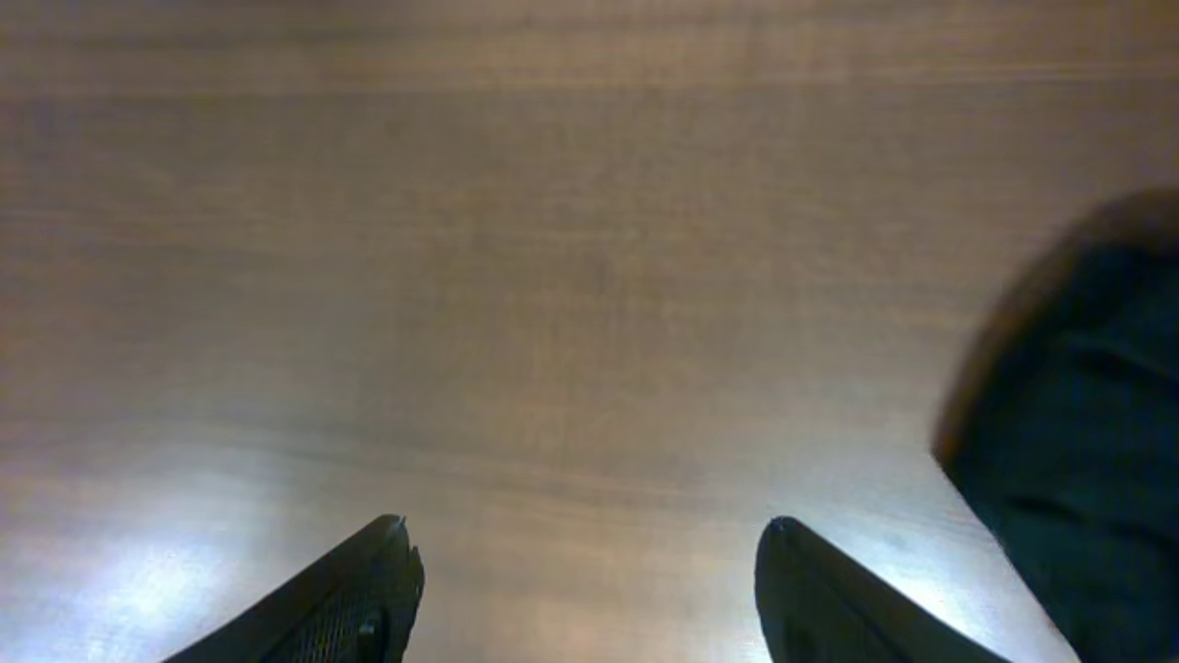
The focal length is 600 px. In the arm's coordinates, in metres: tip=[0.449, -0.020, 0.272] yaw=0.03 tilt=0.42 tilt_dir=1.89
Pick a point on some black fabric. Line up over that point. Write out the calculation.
Black fabric: pixel (1062, 470)
Where the gripper would land: (644, 374)
Gap right in the picture ≈ 0.218 m
Gap up in the picture ≈ -0.043 m
Picture right, in the arm's axes = (cos(yaw), sin(yaw)) = (cos(0.03), sin(0.03)) = (1.000, 0.030)
Picture up, in the arm's axes = (-sin(yaw), cos(yaw)) = (-0.030, 1.000)
Move = gap right × picture right + gap up × picture up = 0.218 × (1.000, 0.030) + (-0.043) × (-0.030, 1.000) = (0.219, -0.036) m
Target = tip + move = (0.449, -0.020) + (0.219, -0.036) = (0.668, -0.056) m
Distance to move = √(0.219² + (-0.036)²) = 0.222 m
Already lined up (within 0.02 m)? 0.222 ≥ 0.02, so no
